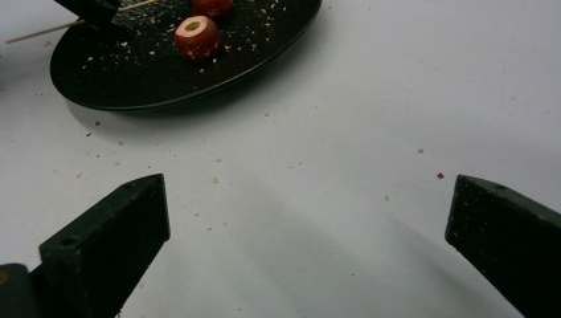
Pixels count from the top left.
Tell me how far into the scene pixel [17, 43] sits, measured from the camera. 295 mm
Pixel [484, 228] is how far from the camera? 75 mm
Tell me how far into the scene pixel [189, 73] sits, measured from the camera. 189 mm
